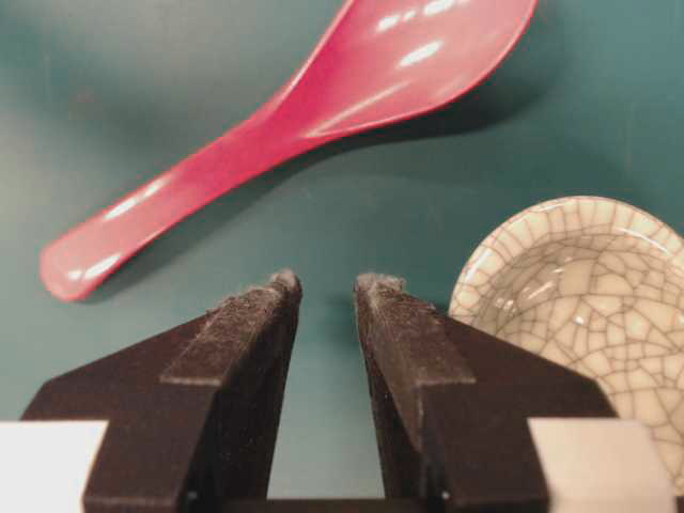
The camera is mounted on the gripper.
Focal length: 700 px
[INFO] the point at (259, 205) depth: 0.190 m
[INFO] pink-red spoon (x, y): (289, 102)
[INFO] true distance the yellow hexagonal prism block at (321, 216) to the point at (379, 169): Not visible
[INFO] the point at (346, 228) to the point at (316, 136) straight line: 0.026 m
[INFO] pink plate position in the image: Not visible
